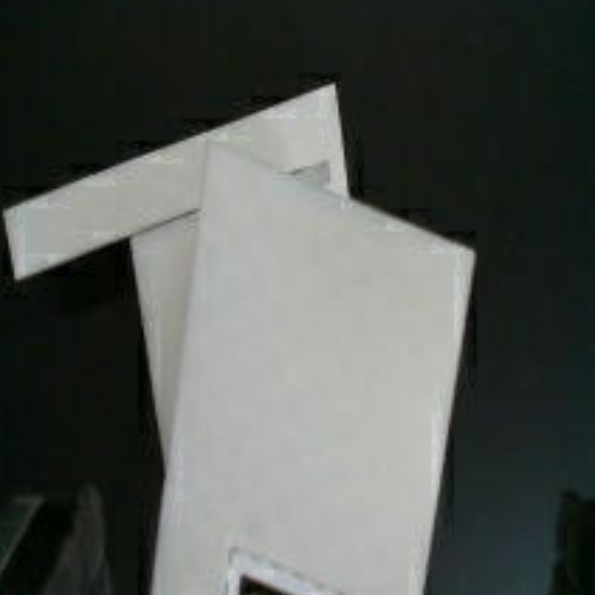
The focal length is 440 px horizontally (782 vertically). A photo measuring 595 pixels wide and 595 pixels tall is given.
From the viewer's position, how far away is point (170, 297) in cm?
12.7

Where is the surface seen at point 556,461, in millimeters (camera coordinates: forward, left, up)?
(287, -167, -59)

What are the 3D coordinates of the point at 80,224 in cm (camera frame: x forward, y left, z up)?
(22.5, 10.9, 2.1)

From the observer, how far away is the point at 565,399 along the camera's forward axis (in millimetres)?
285

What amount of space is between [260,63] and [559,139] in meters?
0.184

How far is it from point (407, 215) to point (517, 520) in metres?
0.133

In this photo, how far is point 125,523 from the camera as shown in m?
0.268

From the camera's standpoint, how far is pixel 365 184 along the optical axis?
0.266 meters

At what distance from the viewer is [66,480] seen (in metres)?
0.264

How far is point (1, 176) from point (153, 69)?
91 millimetres

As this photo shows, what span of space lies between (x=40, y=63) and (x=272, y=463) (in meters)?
0.222

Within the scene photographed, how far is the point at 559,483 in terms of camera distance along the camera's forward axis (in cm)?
28.8

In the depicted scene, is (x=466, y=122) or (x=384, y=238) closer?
(x=384, y=238)

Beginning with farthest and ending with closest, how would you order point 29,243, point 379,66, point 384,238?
1. point 379,66
2. point 29,243
3. point 384,238

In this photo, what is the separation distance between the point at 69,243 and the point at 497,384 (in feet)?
0.824

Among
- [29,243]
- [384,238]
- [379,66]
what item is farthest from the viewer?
[379,66]

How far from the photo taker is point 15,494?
10.34 inches

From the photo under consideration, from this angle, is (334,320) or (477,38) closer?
(334,320)

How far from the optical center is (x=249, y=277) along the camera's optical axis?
0.098m

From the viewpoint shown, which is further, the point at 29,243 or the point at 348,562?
the point at 29,243

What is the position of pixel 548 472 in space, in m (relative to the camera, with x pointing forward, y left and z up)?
(0.287, -0.162, -0.063)

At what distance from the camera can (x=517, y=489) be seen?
28.6 centimetres

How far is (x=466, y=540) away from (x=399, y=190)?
5.26 inches
